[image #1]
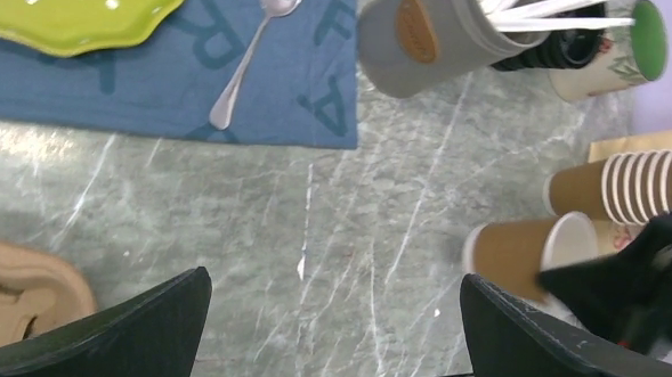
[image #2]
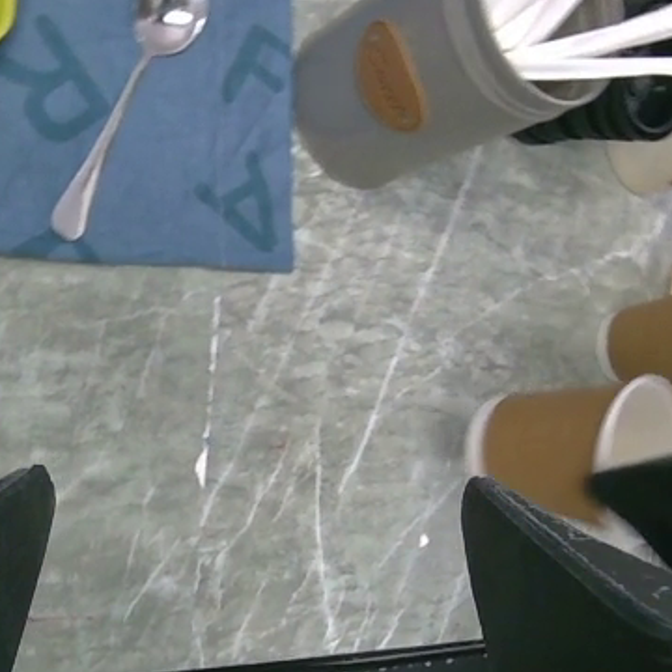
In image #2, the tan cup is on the right.
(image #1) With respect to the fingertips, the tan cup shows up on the right side of the frame.
